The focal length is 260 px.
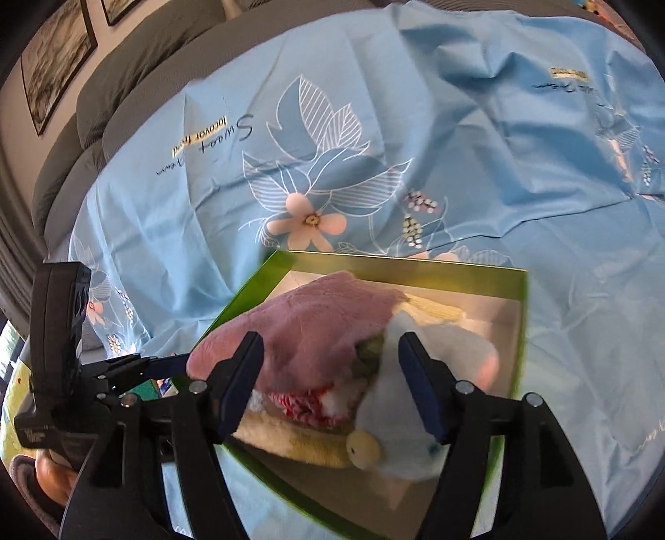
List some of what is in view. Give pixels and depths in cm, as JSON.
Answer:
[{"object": "pale blue toy", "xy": [398, 435], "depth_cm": 10.4}]

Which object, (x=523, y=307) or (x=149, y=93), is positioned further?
(x=149, y=93)

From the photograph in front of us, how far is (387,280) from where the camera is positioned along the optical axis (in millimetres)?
236

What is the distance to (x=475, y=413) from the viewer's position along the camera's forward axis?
0.06m

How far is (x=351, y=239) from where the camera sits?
0.30 meters

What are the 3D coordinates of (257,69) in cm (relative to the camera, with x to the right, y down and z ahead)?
(-9.2, -24.3, 22.5)

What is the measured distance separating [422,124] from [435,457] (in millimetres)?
281

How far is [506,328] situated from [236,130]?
349mm

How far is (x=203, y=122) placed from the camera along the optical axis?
0.26m

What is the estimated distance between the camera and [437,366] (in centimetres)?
8.8

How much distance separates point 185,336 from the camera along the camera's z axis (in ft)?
1.13

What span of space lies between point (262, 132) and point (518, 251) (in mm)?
340

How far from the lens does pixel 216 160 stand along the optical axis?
0.27 m

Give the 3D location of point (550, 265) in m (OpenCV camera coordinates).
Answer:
(0.255, -0.006, 0.219)

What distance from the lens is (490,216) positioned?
30.4 centimetres

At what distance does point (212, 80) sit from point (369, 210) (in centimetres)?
28.4

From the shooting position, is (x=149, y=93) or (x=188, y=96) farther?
(x=149, y=93)

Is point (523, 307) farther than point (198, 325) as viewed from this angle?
No
